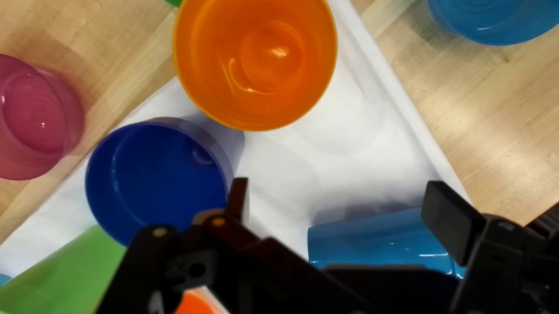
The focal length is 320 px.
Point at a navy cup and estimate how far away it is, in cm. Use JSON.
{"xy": [153, 178], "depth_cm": 24.9}
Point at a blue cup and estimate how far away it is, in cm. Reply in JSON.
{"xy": [375, 237], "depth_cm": 30.0}
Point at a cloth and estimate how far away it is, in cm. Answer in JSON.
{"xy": [340, 165], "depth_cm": 34.4}
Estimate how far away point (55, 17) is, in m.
0.32
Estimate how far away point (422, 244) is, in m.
0.28
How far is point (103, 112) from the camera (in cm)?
34.1
